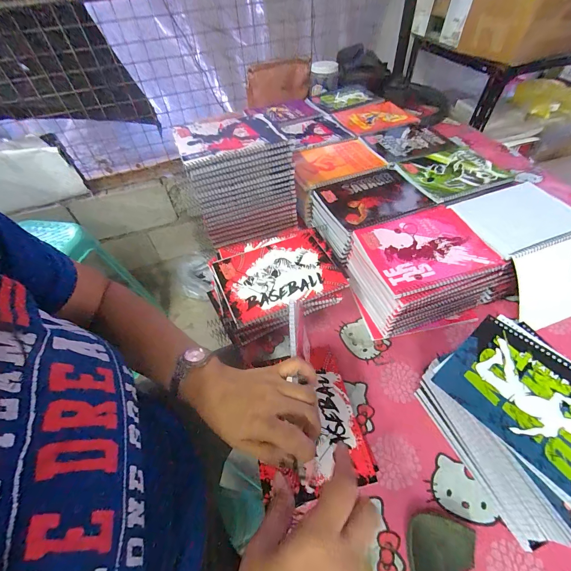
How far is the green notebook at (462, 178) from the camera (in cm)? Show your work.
Opposite edges: (394, 166), (515, 181)
Actual size ≈ 26.5 cm
Size in pixels = √((515 − 394)² + (181 − 166)²) = 122 px
Focal length ≈ 290 px
Distance from the camera = focal length × actual size / size in pixels = 290 × 26.5 / 122 = 63.0 cm
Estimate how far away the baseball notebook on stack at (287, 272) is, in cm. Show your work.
Opposite edges: (221, 304), (341, 271)
Actual size ≈ 22.2 cm
Size in pixels = √((341 − 221)² + (304 − 271)²) = 124 px
Distance from the camera = focal length × actual size / size in pixels = 290 × 22.2 / 124 = 51.9 cm
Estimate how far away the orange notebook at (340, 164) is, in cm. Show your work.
Opposite edges: (296, 182), (381, 157)
Actual size ≈ 21.3 cm
Size in pixels = √((381 − 296)² + (182 − 157)²) = 89 px
Distance from the camera = focal length × actual size / size in pixels = 290 × 21.3 / 89 = 69.4 cm
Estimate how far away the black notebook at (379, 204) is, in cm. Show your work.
Opposite edges: (313, 224), (422, 193)
Actual size ≈ 23.6 cm
Size in pixels = √((422 − 313)² + (224 − 193)²) = 113 px
Distance from the camera = focal length × actual size / size in pixels = 290 × 23.6 / 113 = 60.6 cm
